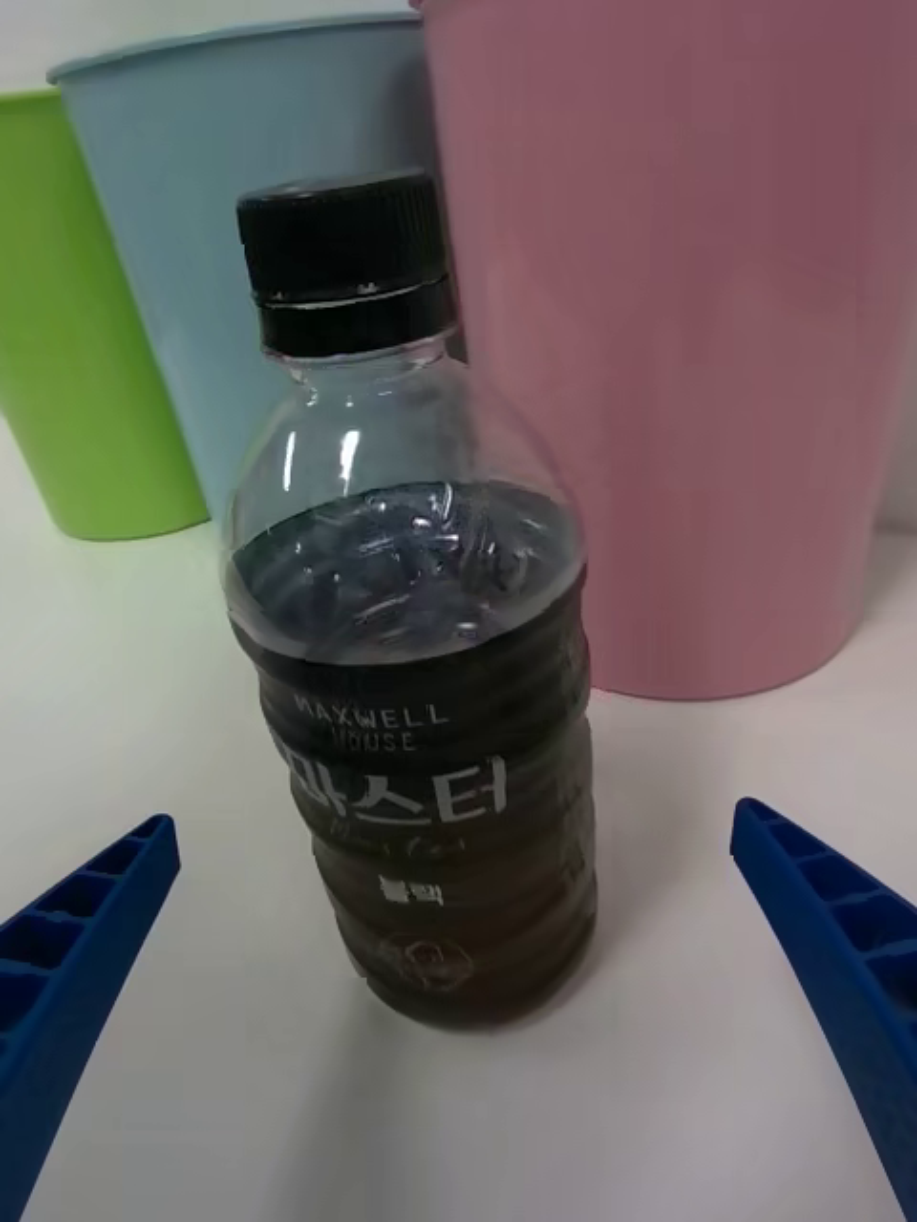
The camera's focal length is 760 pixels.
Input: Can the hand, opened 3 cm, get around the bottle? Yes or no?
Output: no
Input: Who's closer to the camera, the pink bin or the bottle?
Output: the bottle
